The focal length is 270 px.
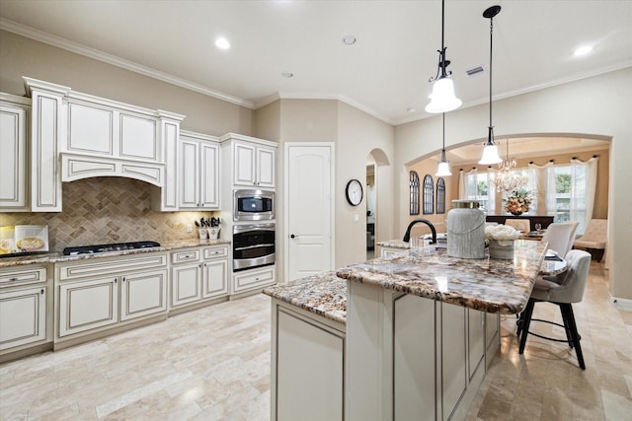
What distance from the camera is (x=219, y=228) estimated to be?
13.3 feet

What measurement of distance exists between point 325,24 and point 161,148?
2.37 meters

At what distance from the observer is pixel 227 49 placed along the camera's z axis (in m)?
3.21

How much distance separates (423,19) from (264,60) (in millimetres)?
1883

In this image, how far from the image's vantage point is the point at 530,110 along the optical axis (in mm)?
4160

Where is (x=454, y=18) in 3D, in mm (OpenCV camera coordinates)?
(1362, -1891, 2658)

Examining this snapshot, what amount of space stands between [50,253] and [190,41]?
2680mm

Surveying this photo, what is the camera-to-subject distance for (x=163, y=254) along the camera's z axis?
3.21m

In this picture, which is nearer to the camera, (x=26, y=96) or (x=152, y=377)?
(x=152, y=377)

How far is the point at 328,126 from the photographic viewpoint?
14.5ft

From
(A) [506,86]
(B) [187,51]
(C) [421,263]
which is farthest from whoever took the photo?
(A) [506,86]

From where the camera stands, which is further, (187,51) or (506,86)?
(506,86)

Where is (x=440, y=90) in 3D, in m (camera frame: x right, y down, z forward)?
(0.82, -0.79, 1.78)

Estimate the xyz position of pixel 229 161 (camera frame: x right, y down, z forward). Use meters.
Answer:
(-1.24, -0.71, 3.89)

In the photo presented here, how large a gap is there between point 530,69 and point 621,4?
45.9 inches

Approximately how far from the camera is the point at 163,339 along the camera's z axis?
2.77m

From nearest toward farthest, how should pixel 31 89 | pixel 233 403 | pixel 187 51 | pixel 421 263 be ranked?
pixel 421 263, pixel 233 403, pixel 31 89, pixel 187 51

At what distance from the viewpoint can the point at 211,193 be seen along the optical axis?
3.93 metres

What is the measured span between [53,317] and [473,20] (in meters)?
4.94

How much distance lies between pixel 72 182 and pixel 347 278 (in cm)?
355

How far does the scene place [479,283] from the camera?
3.12 ft

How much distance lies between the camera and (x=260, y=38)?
3.01 metres

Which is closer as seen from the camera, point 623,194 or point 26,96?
point 26,96
